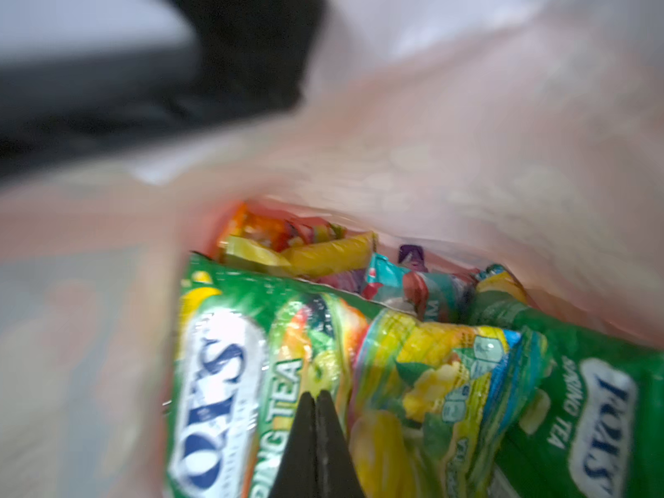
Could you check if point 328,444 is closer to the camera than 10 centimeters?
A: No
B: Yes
B: Yes
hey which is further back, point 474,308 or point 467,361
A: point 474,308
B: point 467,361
A: point 474,308
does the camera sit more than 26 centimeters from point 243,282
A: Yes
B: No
B: No
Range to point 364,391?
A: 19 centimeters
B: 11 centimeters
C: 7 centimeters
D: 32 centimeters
B: 11 centimeters
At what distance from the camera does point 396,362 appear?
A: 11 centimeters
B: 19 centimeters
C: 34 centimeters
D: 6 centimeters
A: 11 centimeters
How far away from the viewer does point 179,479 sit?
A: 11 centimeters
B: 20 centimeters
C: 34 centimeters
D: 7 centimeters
A: 11 centimeters
